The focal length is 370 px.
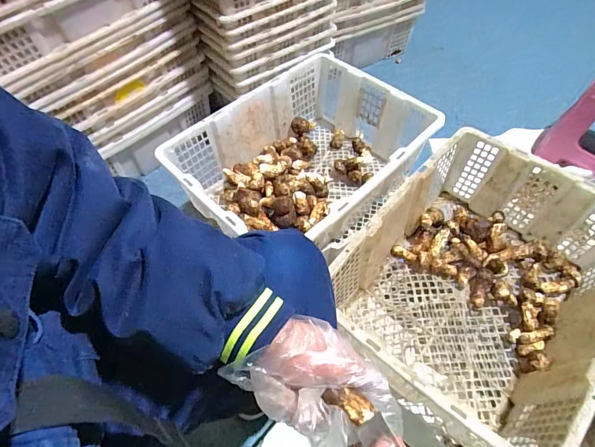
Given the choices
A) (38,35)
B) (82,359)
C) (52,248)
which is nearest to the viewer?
(52,248)

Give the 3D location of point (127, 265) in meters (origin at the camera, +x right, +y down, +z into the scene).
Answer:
(-0.132, 0.032, 0.286)

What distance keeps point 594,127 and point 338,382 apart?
1.177 metres

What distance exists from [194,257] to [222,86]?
89.7 cm

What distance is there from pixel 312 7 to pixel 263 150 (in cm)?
42.0

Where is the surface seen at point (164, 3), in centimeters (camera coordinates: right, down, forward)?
(-31.5, -52.0, 86.9)

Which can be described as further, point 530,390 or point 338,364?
point 530,390

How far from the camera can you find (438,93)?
143.6cm

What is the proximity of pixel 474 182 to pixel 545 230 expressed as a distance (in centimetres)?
15.4

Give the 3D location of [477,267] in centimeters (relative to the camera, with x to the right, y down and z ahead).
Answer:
(32.8, 7.9, 66.8)

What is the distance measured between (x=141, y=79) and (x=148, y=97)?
0.054 meters

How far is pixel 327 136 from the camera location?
92.1 cm

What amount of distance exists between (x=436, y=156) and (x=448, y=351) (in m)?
0.339

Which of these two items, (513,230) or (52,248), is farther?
(513,230)

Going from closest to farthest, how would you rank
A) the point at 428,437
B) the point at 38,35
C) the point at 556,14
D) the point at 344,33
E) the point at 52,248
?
the point at 52,248
the point at 428,437
the point at 38,35
the point at 344,33
the point at 556,14

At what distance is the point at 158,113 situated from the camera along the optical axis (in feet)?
3.275

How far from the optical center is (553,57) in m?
1.477

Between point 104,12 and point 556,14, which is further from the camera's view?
point 556,14

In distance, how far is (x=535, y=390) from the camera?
53.0 cm

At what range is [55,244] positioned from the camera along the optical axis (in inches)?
10.85

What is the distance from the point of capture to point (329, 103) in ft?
3.014

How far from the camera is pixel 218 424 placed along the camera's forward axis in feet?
2.218

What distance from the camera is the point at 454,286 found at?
2.181 feet
